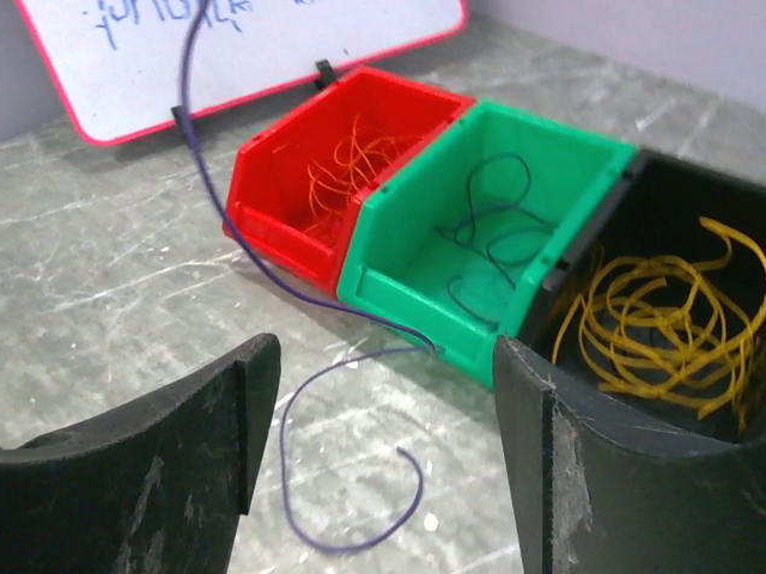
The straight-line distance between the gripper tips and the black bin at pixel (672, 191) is 27 centimeters.
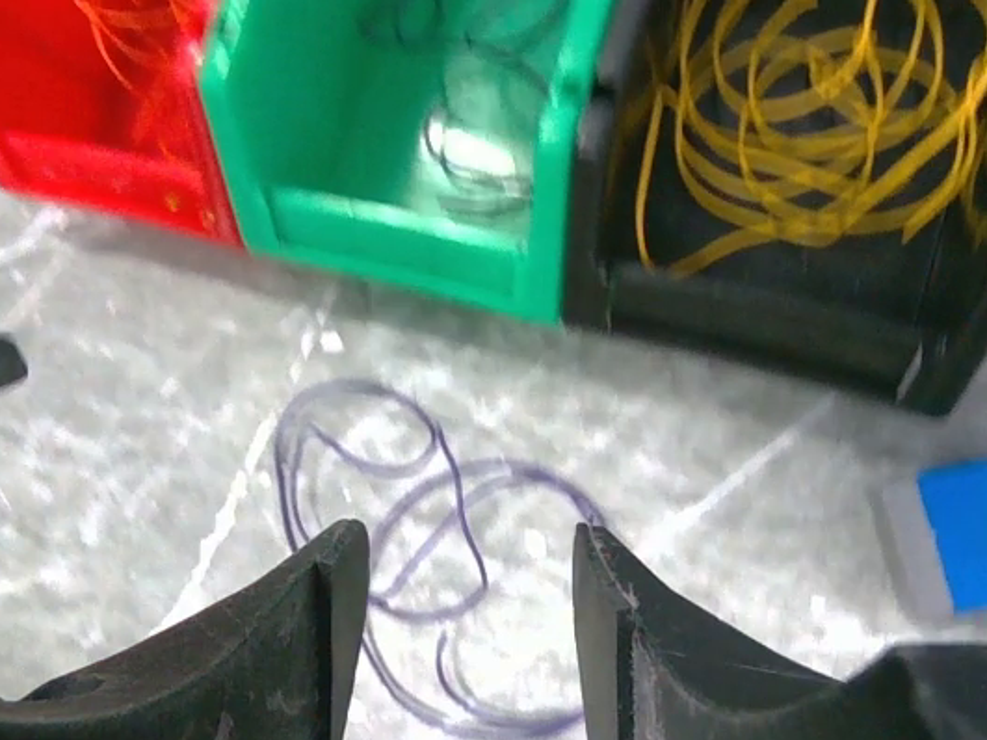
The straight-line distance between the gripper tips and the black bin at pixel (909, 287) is 20 centimeters.
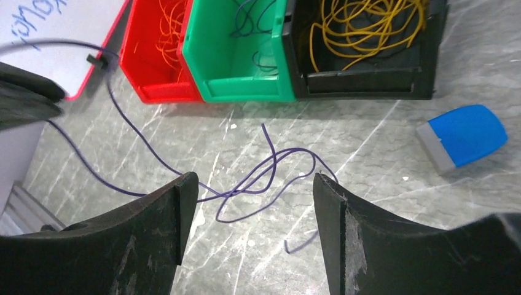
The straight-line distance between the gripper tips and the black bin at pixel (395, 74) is 15 centimeters.
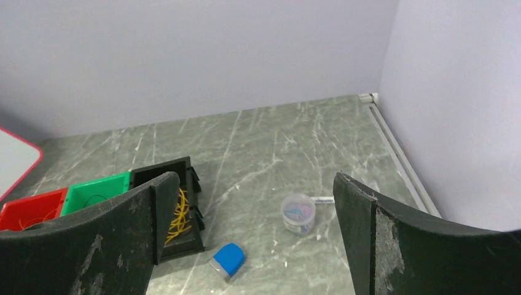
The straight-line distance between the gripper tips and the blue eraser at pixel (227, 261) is 35 centimeters.
